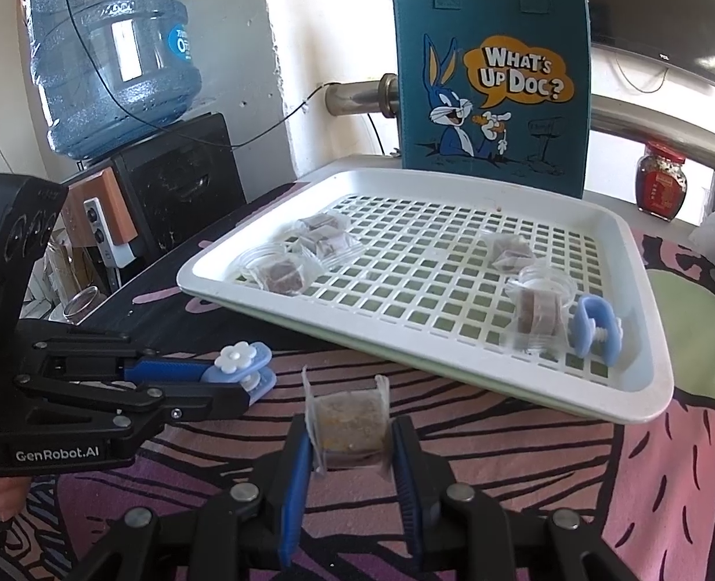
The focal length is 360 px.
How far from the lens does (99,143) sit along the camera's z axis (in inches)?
14.48

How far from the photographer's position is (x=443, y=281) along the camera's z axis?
0.784 ft

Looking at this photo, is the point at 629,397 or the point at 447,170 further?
the point at 447,170

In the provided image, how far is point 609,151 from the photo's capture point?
3.745 feet

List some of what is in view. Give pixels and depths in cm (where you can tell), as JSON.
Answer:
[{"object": "blue cartoon tote bag", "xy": [494, 80], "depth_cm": 38.0}, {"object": "wrapped brown snack cube", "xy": [349, 419], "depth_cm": 10.7}, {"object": "water bottle", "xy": [111, 39]}, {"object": "red jar", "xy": [660, 181]}]

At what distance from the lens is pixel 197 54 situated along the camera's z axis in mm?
486

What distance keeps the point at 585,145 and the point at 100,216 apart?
623mm

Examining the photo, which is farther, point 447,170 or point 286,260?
point 447,170

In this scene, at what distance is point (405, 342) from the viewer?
0.155m

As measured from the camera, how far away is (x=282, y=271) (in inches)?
9.22

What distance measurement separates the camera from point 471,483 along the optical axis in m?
0.132

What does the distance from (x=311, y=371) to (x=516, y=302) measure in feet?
0.439

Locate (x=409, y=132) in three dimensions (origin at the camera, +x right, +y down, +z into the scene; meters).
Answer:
(0.073, -0.224, 0.466)

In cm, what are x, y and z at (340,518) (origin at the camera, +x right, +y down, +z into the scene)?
(-0.7, 9.3, 12.5)

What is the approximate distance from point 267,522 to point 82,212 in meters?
0.529

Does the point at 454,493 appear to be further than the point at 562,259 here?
No

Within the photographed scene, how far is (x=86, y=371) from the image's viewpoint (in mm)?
142

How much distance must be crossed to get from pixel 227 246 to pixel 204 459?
0.174 meters
